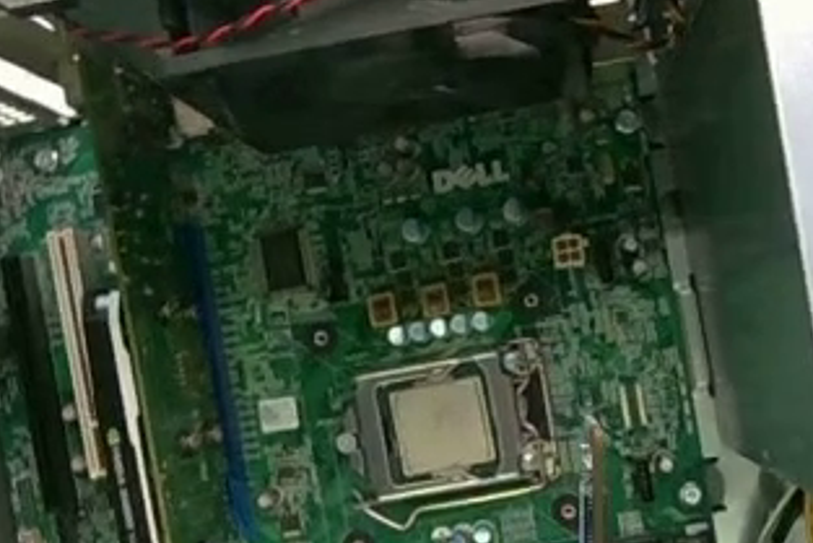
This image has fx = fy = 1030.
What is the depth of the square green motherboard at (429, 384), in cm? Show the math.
True size ~ 24.3 cm
Endpoints: (5, 451), (685, 345)
Apparent size = sqrt((685 - 5)**2 + (451 - 345)**2) = 688 px
Distance = focal length * true size / apparent size = 1030 * 24.3 / 688 = 36.4 cm
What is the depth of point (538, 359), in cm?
35.8
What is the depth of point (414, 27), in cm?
21.7
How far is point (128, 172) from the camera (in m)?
0.307
